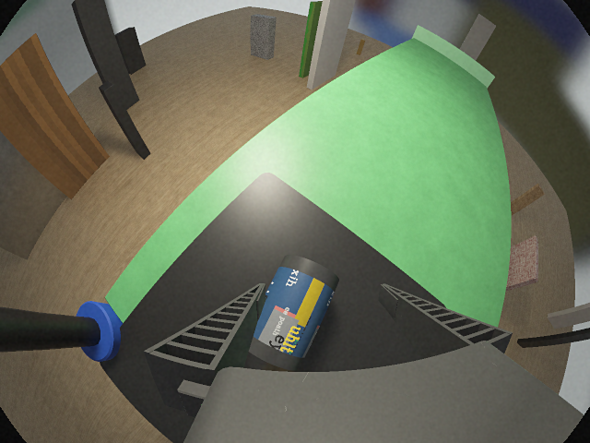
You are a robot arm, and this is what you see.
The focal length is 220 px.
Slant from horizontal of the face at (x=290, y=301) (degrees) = 13°
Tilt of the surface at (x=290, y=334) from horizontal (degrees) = 11°
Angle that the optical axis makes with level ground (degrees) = 66°
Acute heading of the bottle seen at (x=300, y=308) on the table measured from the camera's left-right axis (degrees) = 65°
